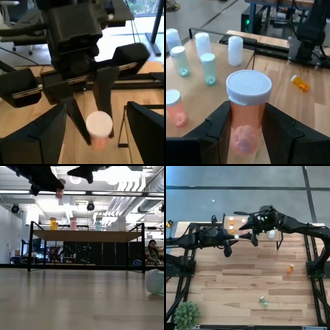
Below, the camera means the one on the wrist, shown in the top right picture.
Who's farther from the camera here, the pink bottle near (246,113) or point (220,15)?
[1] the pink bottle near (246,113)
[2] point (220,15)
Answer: [2] point (220,15)
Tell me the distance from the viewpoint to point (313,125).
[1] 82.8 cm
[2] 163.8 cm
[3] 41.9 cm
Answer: [3] 41.9 cm
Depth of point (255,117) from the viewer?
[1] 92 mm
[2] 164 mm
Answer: [1] 92 mm
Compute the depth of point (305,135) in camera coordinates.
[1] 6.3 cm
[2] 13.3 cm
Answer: [1] 6.3 cm
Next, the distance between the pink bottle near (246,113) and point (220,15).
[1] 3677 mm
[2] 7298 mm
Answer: [1] 3677 mm
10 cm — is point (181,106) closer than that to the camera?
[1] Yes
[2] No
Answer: [2] No
